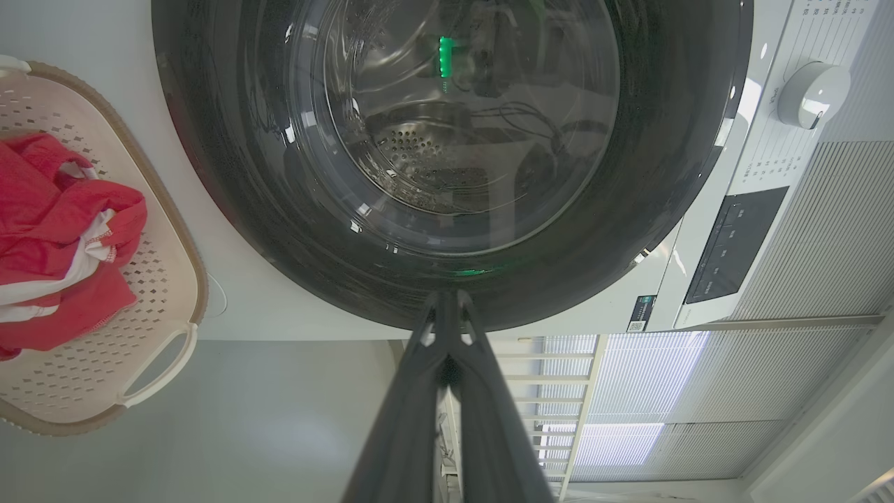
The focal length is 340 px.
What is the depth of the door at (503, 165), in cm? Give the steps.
Physical size ≈ 50.7 cm
Endpoints: (192, 165), (712, 165)
Size in pixels = 712 - 192 = 520 px
Distance from the camera = focal length * physical size / size in pixels = 340 * 50.7 / 520 = 33.1 cm
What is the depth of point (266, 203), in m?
0.360
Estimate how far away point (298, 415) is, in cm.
94.8
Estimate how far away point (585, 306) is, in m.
0.473
